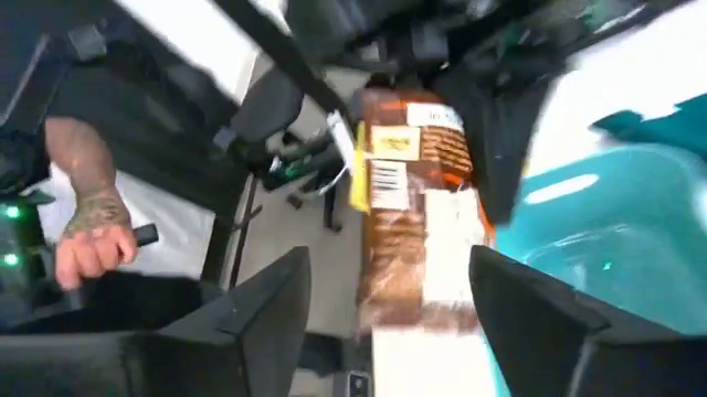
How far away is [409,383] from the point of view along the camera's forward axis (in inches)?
17.25

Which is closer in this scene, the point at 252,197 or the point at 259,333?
the point at 259,333

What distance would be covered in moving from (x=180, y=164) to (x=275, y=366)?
2.284 metres

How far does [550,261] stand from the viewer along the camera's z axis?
0.404 metres

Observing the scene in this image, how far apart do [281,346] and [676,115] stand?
0.483 m

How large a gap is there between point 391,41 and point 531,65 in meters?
0.062

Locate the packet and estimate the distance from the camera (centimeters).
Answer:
(414, 210), 14.9 centimeters

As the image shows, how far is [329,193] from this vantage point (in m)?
1.918

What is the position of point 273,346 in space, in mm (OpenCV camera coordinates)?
(-18, 30, 72)

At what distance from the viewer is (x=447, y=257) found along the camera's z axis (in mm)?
148

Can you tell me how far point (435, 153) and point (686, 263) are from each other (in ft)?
1.096

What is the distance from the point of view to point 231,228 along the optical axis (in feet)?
7.702

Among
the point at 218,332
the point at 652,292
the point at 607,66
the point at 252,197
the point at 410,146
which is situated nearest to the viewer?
the point at 218,332

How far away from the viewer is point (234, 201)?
2412mm

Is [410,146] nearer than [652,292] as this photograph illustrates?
Yes

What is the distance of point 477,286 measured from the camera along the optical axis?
10.0 centimetres

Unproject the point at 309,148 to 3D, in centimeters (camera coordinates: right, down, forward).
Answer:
(-11.4, -11.1, 77.9)

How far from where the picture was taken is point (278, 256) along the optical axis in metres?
2.021
